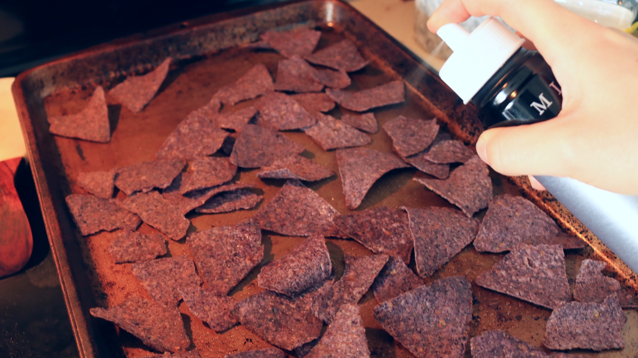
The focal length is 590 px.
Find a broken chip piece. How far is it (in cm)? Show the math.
Location: (148, 322)
Endpoints: (91, 308), (189, 340)
Size in pixels = sqrt((189 - 91)^2 + (340 - 308)^2) = 103 px
Real size: about 5.5 cm
Distance from the camera = focal length * real size / size in pixels = 590 * 5.5 / 103 = 31.5 cm
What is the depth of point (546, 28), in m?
0.271
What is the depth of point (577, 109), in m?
0.262
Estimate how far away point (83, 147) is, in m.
0.423
